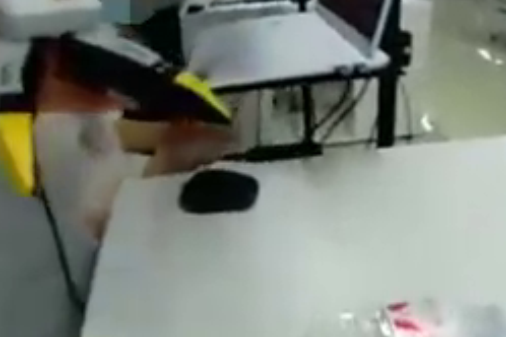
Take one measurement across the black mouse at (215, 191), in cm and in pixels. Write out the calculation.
Physical size ≈ 9.7 cm
Endpoints: (181, 191), (257, 191)
Size in the image = 257 - 181 = 76 px
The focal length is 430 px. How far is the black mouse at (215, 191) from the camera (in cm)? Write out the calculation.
Depth = focal length × physical size / size in the image = 430 × 9.7 / 76 = 54.9 cm
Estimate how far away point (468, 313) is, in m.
0.317
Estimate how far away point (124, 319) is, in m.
0.361
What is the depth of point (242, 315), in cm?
37.4
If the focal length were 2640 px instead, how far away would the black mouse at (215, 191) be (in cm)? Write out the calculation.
Depth = focal length × physical size / size in the image = 2640 × 9.7 / 76 = 336.9 cm
